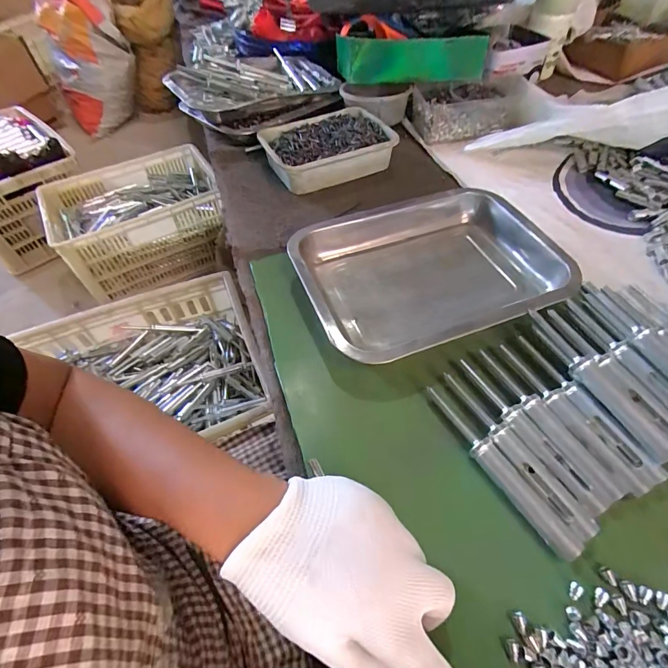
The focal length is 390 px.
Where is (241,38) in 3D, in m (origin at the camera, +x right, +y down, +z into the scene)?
(-0.177, -0.569, 0.753)

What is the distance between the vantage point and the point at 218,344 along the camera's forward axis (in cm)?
82.6

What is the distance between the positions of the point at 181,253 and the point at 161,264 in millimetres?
68

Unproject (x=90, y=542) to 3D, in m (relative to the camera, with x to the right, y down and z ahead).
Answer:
(-0.119, 0.102, 0.192)

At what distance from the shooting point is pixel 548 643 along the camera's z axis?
0.23 m

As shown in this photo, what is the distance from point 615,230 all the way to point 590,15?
500mm

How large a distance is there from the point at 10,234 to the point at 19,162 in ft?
0.67

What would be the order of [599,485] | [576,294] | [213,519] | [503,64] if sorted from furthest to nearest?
[503,64] > [576,294] > [599,485] > [213,519]

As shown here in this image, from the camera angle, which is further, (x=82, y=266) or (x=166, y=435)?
(x=82, y=266)

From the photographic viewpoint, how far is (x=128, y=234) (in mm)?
1020

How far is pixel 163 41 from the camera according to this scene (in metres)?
1.32

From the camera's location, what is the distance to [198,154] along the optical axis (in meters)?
1.21

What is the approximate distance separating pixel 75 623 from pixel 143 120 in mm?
2086

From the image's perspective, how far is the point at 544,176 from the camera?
1.748ft

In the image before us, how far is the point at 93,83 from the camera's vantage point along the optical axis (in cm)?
149.1

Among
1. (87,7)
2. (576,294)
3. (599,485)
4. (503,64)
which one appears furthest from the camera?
(87,7)

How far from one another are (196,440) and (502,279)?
0.35 meters

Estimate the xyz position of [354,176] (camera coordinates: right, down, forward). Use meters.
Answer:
(0.030, -0.222, 0.551)

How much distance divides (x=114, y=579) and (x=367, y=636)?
130 mm

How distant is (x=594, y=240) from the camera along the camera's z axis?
0.45 m

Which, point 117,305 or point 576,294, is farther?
point 117,305

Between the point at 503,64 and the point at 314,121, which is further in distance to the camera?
the point at 503,64

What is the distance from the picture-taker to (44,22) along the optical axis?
4.524ft
